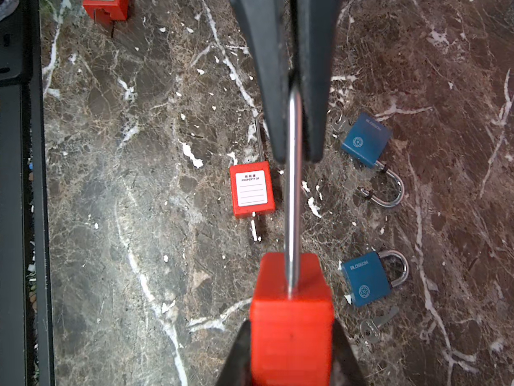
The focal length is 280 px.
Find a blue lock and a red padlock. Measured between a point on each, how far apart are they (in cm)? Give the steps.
Blue lock: pixel (364, 273), depth ≈ 26.0 cm
Red padlock: pixel (252, 188), depth ≈ 26.8 cm
Offset in the image plane ≈ 12.6 cm
Depth offset = 26.8 - 26.0 = 0.8 cm
Straight-line distance = sqrt(offset in the image plane^2 + depth offset^2) = sqrt(12.6^2 + 0.8^2) = 12.6 cm
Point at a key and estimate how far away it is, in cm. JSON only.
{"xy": [369, 326], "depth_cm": 26.0}
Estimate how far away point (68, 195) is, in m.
0.273
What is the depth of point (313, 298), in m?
0.071
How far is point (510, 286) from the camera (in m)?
0.282
